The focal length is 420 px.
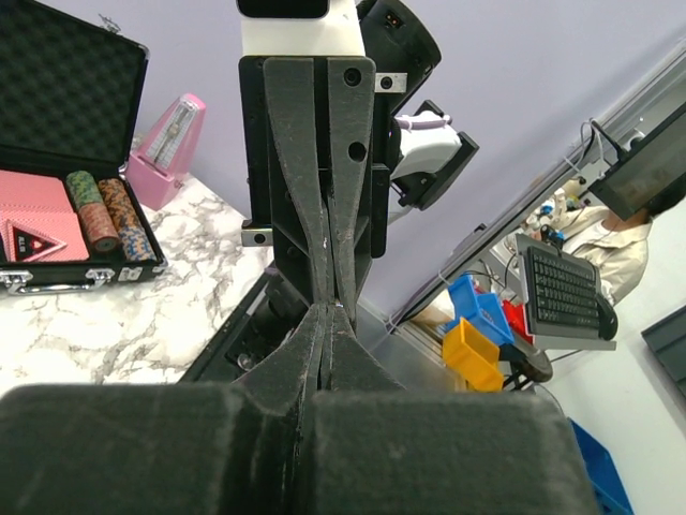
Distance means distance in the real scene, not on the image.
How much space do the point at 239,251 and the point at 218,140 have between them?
26.0 centimetres

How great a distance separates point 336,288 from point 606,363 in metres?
2.99

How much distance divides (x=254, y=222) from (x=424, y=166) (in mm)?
313

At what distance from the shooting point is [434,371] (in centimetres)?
100.1

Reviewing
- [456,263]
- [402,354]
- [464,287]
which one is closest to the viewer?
[456,263]

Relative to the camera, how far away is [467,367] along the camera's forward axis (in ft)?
3.44

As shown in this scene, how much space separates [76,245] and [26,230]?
0.06 m

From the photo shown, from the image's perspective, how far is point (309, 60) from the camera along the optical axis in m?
0.18

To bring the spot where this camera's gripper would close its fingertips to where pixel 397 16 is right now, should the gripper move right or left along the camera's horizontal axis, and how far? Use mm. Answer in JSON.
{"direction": "right", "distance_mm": 38}

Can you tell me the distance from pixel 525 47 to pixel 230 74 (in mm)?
558

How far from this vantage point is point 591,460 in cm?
212.0

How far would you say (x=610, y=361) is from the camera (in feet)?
8.45

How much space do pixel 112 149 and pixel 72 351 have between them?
361 mm

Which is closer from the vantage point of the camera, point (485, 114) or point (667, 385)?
point (485, 114)

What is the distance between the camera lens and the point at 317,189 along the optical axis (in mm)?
176

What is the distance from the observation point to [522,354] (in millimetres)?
1543

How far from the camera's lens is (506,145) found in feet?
2.62

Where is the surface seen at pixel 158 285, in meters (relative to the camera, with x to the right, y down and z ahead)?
(-0.294, 0.036, 0.654)

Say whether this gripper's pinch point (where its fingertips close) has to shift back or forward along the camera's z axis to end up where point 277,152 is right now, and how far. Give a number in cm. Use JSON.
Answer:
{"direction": "forward", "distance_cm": 4.9}

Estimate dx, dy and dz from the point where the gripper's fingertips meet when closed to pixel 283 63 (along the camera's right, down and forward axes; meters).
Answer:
(-0.020, -0.104, 0.030)

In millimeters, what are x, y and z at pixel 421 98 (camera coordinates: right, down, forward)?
(143, -308, 785)

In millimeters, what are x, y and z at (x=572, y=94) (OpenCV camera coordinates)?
(405, -299, 741)

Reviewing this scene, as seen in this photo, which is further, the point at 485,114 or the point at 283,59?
the point at 485,114

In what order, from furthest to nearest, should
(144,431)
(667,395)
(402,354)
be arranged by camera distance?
(667,395)
(402,354)
(144,431)

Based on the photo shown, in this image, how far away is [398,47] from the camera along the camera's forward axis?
257mm

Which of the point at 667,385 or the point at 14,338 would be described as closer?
the point at 14,338

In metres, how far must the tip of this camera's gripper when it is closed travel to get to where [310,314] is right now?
0.01
